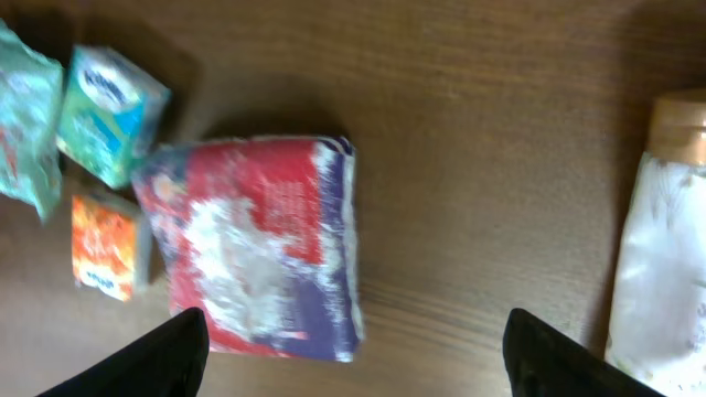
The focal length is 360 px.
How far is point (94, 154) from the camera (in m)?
0.236
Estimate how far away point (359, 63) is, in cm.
21.2
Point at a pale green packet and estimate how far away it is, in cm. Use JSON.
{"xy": [30, 72], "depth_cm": 21.9}
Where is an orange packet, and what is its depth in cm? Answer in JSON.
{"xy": [111, 236], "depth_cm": 25.8}
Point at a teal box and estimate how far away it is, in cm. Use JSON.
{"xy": [116, 98], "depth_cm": 22.2}
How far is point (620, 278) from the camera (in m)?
0.204
